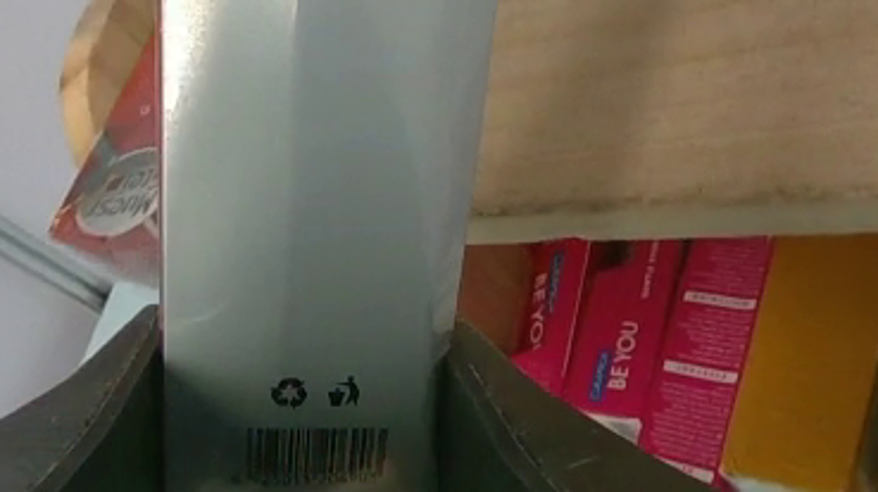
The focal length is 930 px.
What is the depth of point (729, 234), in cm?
18.3
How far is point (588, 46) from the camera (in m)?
0.21
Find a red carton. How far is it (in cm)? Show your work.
Location: (631, 276)
Opposite edges: (582, 323), (661, 342)
Size in pixels = sqrt((661 - 582)^2 + (342 - 323)^2) = 81 px
Actual size ≈ 3.2 cm
Distance = focal length * actual size / size in pixels = 930 * 3.2 / 81 = 36.7 cm
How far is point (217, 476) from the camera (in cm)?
12.1
